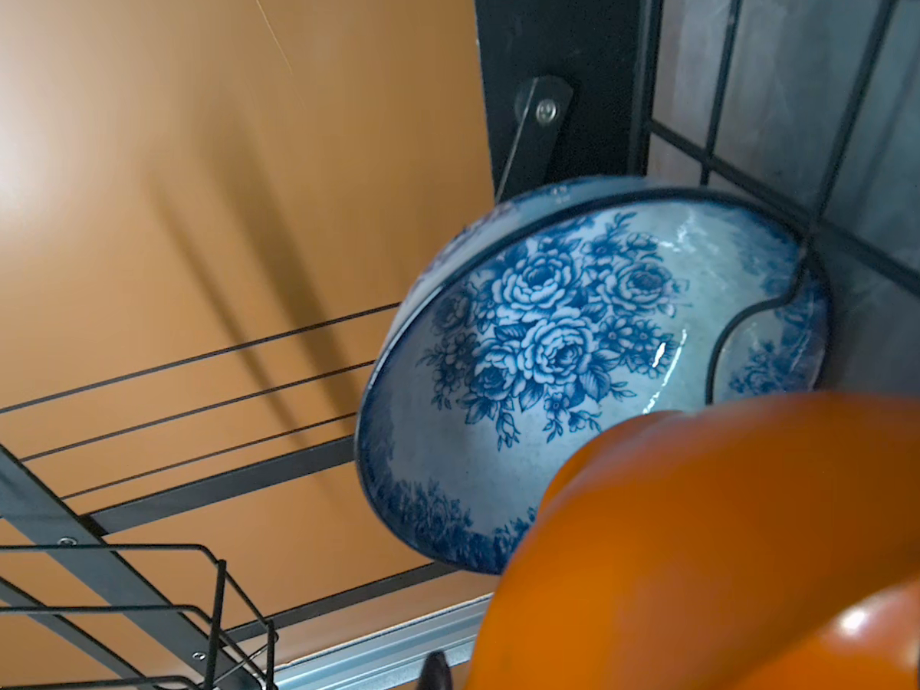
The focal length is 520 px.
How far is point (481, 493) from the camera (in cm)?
16.6
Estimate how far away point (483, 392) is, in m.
0.168
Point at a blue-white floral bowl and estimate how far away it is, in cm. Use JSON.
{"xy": [563, 326], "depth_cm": 16.5}
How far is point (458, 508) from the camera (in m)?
0.158
